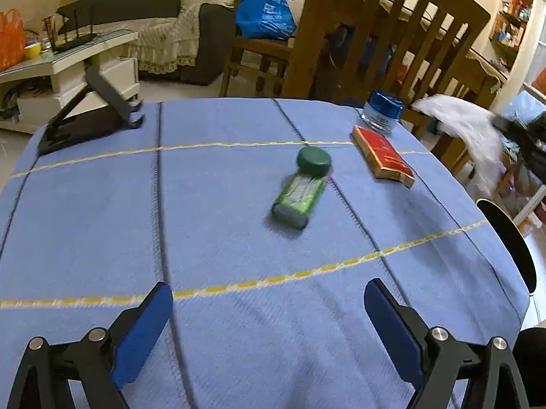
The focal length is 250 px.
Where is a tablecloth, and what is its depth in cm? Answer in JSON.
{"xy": [105, 220], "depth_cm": 16.2}
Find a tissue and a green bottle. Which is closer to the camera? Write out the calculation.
Tissue: at (462, 124), depth: about 17.5 cm
Green bottle: at (300, 190), depth: about 19.6 cm
Comparison: 17.5 < 19.6
Answer: tissue
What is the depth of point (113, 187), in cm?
18.5
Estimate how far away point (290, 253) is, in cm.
17.6
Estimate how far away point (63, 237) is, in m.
0.143
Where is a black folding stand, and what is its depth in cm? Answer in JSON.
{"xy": [85, 120], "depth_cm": 23.1}
